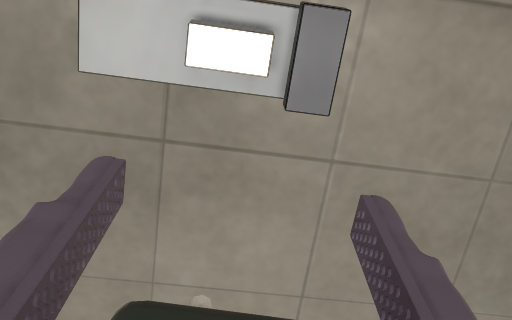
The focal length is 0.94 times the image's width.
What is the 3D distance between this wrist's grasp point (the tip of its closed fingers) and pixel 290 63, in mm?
263

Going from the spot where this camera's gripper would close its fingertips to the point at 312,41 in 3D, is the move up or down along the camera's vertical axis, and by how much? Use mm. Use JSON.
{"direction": "up", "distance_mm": 110}

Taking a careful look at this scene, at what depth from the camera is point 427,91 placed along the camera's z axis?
136.1cm

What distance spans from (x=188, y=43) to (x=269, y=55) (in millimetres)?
66

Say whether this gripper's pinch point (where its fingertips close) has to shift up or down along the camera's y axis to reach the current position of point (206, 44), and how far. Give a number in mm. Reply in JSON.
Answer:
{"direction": "up", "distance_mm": 106}

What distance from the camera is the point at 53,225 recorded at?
11.6 cm

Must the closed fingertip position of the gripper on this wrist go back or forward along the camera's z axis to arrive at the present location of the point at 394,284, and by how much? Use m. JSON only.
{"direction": "back", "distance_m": 0.044}

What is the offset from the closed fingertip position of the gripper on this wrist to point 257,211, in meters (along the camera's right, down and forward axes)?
(0.010, 0.146, 1.319)

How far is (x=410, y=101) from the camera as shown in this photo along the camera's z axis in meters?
1.370

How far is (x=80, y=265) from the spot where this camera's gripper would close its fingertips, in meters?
0.062

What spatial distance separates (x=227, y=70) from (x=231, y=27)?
34 millimetres

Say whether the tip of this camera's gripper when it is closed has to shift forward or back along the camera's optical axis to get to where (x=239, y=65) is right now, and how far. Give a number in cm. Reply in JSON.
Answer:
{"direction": "forward", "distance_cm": 22.6}

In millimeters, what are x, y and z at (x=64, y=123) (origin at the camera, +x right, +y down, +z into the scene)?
(-540, -103, 1355)

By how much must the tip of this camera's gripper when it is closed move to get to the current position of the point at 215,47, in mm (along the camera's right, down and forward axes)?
(-28, -104, 219)

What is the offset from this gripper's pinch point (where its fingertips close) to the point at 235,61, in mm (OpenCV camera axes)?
(-12, -94, 224)

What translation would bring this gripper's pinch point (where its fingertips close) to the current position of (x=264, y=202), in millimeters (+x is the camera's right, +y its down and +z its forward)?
(31, 117, 1308)

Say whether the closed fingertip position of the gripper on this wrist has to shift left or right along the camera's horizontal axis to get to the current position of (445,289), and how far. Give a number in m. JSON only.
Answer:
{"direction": "right", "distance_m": 0.051}

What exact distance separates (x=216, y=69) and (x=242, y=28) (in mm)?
39

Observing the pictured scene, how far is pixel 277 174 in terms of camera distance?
4.730 feet

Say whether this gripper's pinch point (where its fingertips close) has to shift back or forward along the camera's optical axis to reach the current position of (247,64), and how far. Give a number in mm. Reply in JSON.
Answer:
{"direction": "forward", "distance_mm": 226}
